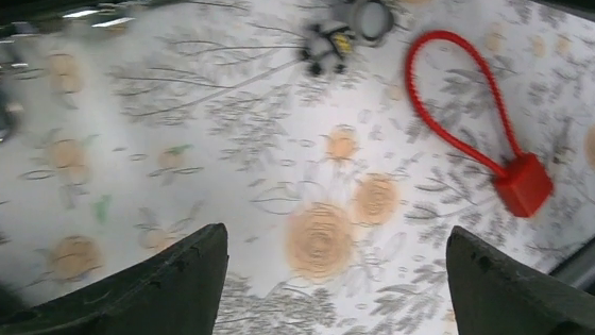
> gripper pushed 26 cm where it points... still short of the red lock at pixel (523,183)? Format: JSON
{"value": false}
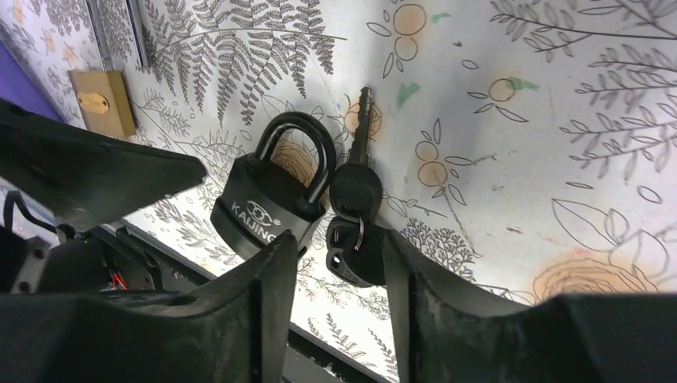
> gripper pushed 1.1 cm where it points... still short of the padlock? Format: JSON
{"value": true}
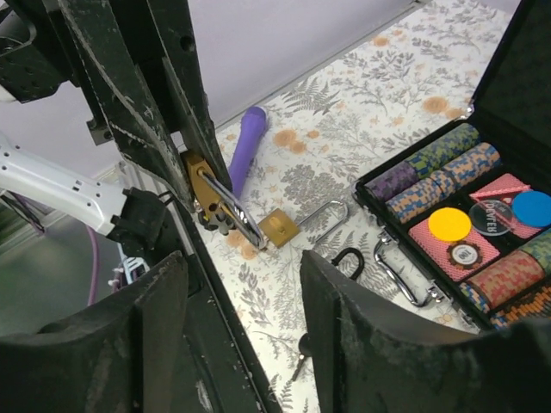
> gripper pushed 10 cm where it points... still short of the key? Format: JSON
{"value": false}
